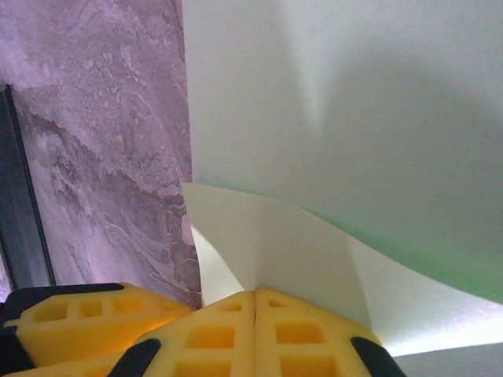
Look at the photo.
<question>How far left or right, up or down, and forward or back must the fingertips move to reach the paper seen at x=257, y=241?
(A) 0 cm right, 2 cm up, 0 cm forward (B) 0 cm right, 2 cm down, 0 cm forward</question>
<answer>A</answer>
